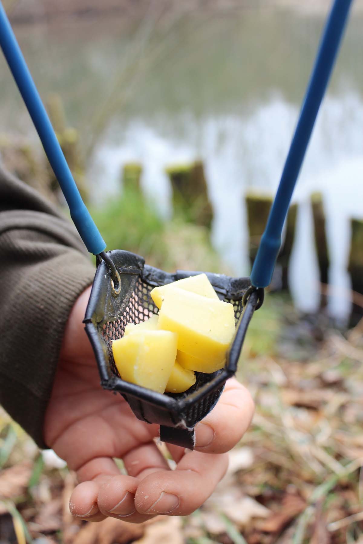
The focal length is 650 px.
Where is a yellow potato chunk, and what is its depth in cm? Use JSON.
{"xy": [198, 325], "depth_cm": 27.5}
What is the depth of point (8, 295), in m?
0.375
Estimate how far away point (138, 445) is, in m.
0.347
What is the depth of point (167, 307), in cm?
28.0
